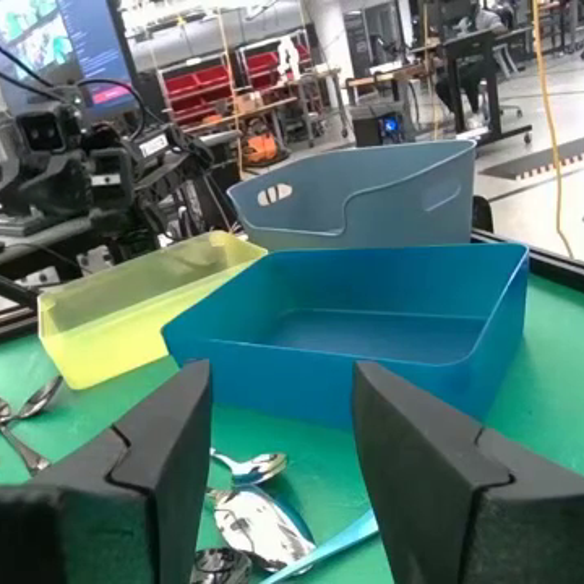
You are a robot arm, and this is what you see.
<question>From the jaws, how far left or right is the light teal spoon handle? Round it. Say it as you would aloud.</question>
<answer>Six centimetres right.</answer>
<question>Report the distance the light teal spoon handle lies ahead of the fingertips along the gripper's heading. Round it. Say it as you would aloud.</question>
<answer>Thirteen centimetres.</answer>
